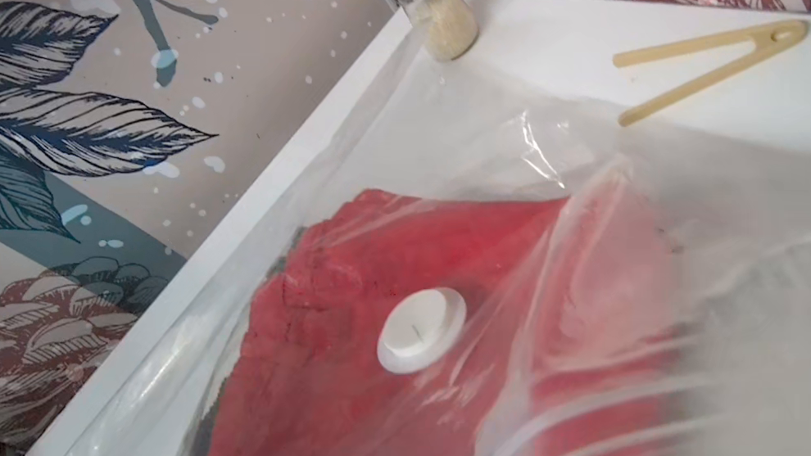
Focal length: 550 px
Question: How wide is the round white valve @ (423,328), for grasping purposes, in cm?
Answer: Somewhere near 4.0 centimetres.

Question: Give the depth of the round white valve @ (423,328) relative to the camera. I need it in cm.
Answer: The depth is 32.1 centimetres.

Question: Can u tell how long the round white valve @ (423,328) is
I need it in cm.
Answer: About 5.8 centimetres, I think.

